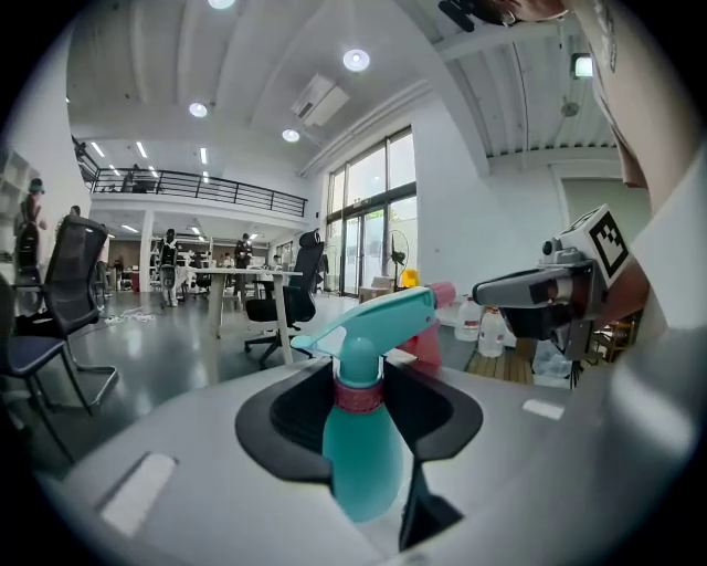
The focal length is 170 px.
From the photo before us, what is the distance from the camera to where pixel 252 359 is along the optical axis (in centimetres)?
115.4

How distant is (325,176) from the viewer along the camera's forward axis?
509.6 centimetres

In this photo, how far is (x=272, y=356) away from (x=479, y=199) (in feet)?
10.84

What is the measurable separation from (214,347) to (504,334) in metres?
2.45

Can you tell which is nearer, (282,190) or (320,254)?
(320,254)

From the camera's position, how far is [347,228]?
4.67 meters

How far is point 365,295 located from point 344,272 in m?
1.91

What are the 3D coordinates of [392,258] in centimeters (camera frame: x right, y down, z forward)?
(56.2, -34.7, 248.7)

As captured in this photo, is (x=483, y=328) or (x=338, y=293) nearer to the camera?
(x=483, y=328)

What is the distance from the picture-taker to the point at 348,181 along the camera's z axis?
464.4 centimetres

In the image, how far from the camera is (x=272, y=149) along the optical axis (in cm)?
453.4

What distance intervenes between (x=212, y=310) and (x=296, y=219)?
18.356 feet

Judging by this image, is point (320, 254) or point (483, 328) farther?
point (483, 328)

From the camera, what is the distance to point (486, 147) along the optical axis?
1691 mm

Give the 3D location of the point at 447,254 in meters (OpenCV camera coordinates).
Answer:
(1.477, -0.419, 2.464)

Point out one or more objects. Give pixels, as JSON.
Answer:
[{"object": "teal spray bottle", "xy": [361, 448]}]

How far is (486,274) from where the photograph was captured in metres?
2.06

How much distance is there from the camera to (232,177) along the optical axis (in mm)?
4010
